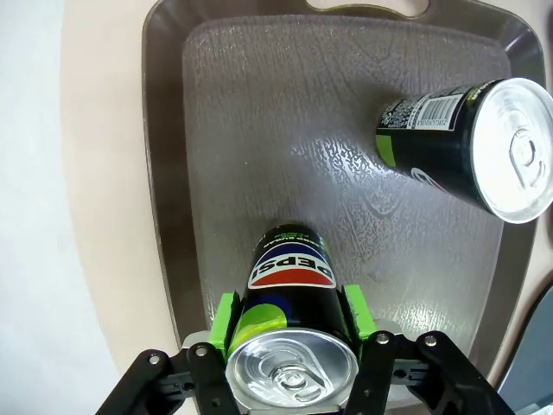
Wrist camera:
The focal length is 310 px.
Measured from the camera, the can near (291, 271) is 0.145 meters away.
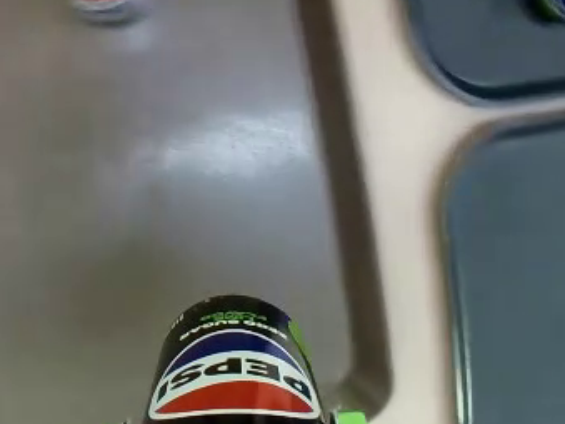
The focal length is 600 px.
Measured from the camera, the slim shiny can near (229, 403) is 0.130 meters away.
